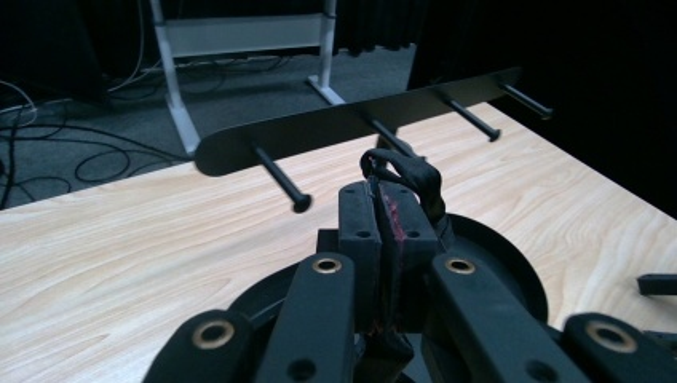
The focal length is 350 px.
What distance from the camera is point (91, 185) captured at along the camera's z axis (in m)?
1.208

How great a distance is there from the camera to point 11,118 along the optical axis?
1400 millimetres

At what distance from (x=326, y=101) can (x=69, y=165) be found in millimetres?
1120

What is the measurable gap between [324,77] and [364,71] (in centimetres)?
41.1

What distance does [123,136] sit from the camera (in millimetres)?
1413

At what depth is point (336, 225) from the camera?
37.3cm

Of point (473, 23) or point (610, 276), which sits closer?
point (610, 276)

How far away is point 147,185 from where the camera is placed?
14.97 inches

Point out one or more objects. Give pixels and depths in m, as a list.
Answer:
- bar [352,123]: 0.179 m
- peg [281,174]: 0.139 m

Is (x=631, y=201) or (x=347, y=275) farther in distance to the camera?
(x=631, y=201)

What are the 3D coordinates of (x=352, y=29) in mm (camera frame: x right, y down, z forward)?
(82, -1014, 2156)

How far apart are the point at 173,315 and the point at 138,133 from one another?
1392mm

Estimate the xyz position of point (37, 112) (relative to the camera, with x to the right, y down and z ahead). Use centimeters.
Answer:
(-127.1, -33.6, 145.0)

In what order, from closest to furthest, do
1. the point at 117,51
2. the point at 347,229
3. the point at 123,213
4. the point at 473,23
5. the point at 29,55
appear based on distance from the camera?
the point at 347,229, the point at 123,213, the point at 473,23, the point at 29,55, the point at 117,51

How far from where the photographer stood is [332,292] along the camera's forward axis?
6.3cm

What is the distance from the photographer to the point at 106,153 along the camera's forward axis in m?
1.327

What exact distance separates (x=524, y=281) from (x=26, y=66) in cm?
179.6

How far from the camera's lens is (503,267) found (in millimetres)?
353
